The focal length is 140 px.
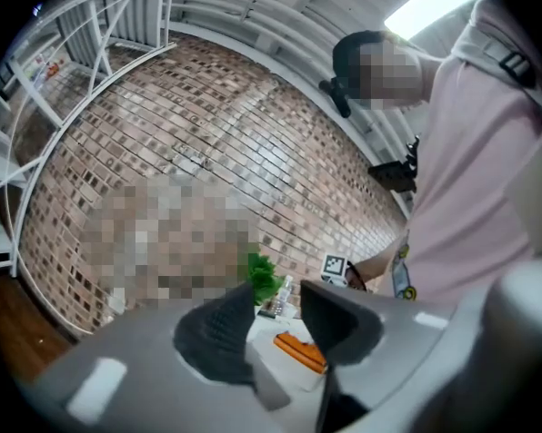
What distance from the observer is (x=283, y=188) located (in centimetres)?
73.0

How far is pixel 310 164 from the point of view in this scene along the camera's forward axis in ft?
2.733

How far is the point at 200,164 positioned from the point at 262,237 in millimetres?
446

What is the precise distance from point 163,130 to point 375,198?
5.569 ft

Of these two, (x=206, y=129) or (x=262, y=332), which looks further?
(x=206, y=129)

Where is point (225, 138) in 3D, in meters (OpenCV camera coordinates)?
(-0.227, -0.396, 0.621)

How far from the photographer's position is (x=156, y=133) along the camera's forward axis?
47.7 centimetres

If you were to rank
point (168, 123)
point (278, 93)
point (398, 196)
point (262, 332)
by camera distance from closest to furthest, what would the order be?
point (262, 332) → point (168, 123) → point (278, 93) → point (398, 196)

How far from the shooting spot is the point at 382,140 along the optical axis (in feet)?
3.474

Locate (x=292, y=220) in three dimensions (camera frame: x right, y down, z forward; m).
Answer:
(0.115, 0.020, 0.732)

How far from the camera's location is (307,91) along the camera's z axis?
0.934 meters

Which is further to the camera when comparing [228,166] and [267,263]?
[228,166]

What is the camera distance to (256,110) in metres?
0.713

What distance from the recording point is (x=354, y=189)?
1.010 m

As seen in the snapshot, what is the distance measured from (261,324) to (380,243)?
1322mm

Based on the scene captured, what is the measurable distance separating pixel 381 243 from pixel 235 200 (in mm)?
1427

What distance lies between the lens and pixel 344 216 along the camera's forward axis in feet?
3.013

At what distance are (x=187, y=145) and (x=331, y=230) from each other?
940 millimetres

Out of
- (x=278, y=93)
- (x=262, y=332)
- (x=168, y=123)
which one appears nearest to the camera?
(x=262, y=332)

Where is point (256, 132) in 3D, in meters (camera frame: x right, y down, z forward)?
(-0.079, -0.470, 0.697)

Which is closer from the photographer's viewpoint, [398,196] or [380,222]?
[380,222]

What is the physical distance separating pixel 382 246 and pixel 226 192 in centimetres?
150.1

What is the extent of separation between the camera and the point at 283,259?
68.6 cm
